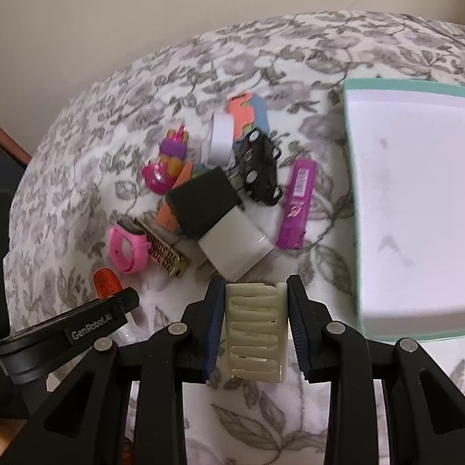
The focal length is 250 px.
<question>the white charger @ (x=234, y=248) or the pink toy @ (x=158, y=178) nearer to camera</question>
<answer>The white charger.</answer>
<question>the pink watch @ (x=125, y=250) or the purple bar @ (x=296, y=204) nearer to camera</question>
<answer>The purple bar.</answer>
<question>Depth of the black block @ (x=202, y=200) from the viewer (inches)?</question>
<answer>7.4 in.</answer>
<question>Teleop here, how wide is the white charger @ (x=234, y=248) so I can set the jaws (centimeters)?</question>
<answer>4.1 cm.</answer>
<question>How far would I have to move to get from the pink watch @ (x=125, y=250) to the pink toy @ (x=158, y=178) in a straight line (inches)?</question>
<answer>3.4 in.</answer>
